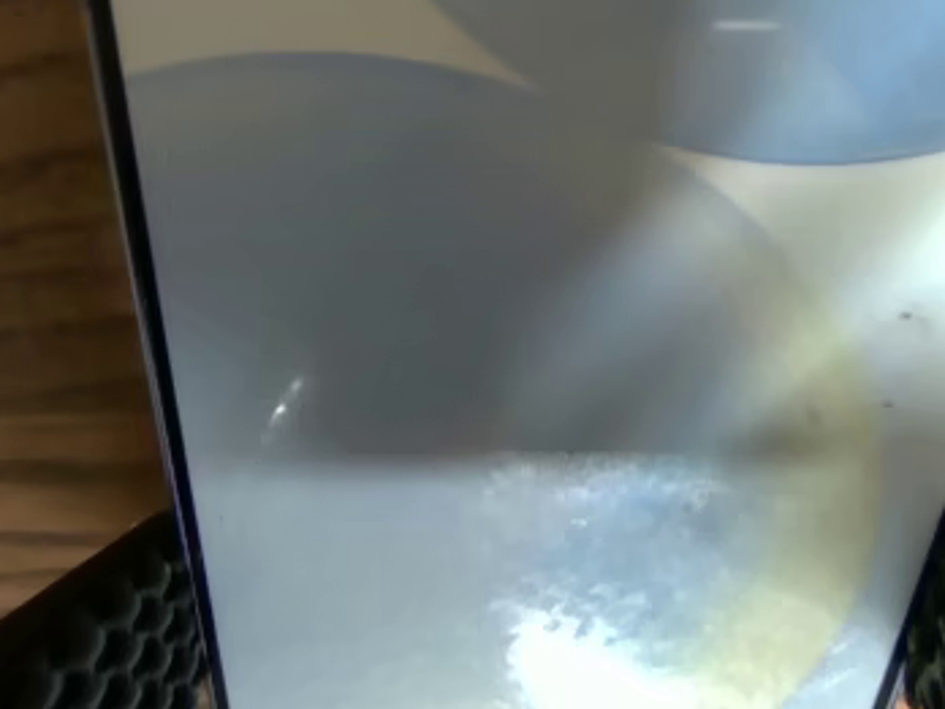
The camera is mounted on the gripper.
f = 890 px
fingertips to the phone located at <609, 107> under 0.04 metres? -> No.
